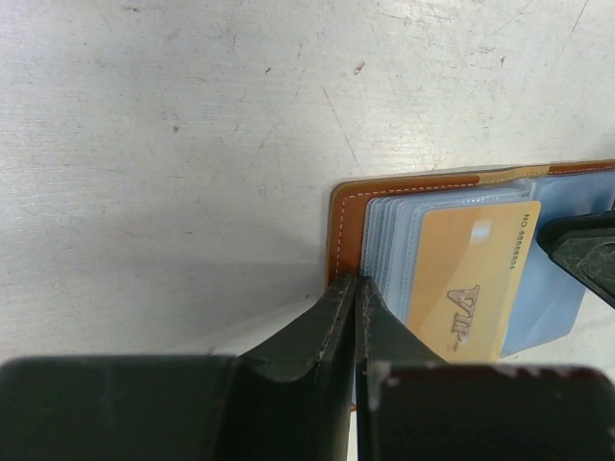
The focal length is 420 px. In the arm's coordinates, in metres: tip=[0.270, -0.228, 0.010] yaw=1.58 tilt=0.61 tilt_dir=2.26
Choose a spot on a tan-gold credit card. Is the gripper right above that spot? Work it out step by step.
Tan-gold credit card: pixel (475, 237)
Spot straight below the gripper: (348, 274)
Error right in the picture: about 0.047 m
Error up in the picture: about 0.010 m
Picture right, in the arm's axes = (cos(yaw), sin(yaw)) = (cos(1.58), sin(1.58)) = (-0.009, 1.000)
Picture up, in the arm's axes = (-sin(yaw), cos(yaw)) = (-1.000, -0.009)
Move = error right * picture right + error up * picture up = 0.047 * (-0.009, 1.000) + 0.010 * (-1.000, -0.009) = (-0.010, 0.047) m
Target = tip + move = (0.270, -0.228) + (-0.010, 0.047) = (0.260, -0.181) m
Distance to move = sqrt((-0.010)^2 + 0.047^2) = 0.048 m
Lined up (within 0.02 m)? 0.048 >= 0.02, so no
